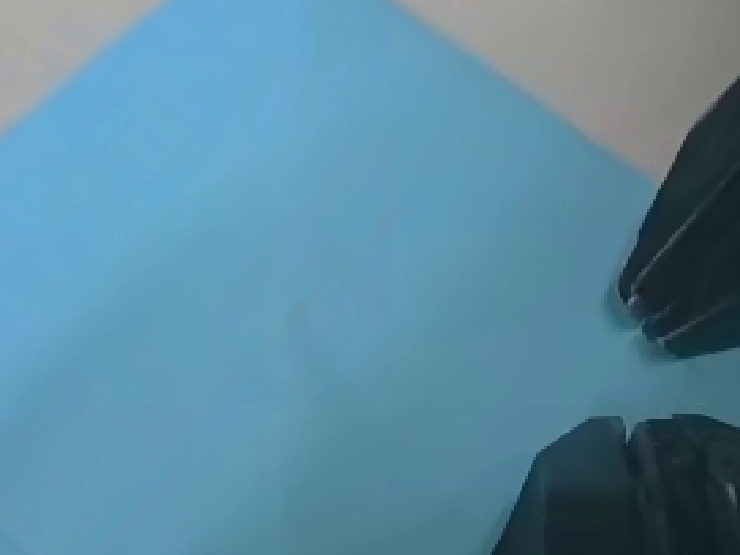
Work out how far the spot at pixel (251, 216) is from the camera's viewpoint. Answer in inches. 4.5
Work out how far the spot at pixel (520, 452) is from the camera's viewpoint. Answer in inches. 3.8
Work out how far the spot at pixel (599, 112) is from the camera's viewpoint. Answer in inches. 4.6
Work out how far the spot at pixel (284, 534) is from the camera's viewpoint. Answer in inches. 3.7
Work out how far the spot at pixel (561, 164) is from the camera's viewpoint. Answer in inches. 4.4
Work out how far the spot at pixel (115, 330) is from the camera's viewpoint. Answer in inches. 4.3
